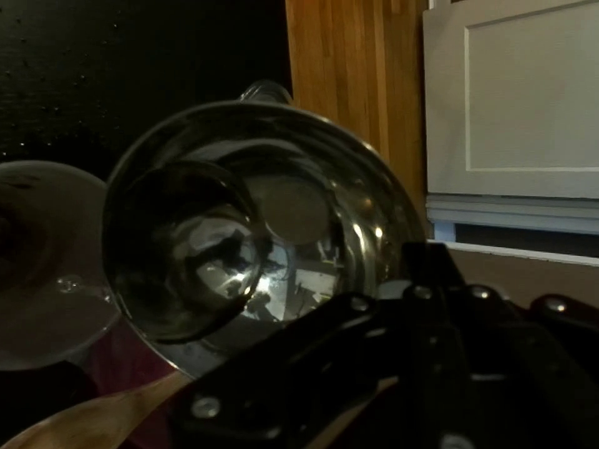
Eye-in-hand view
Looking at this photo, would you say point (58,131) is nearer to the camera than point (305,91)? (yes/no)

Yes

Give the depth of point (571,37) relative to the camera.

153 cm

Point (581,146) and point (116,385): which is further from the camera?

Point (581,146)

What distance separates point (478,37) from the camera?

175 cm

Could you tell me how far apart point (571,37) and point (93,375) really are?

180 cm

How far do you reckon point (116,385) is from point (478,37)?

187 cm

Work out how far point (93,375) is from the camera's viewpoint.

28 cm

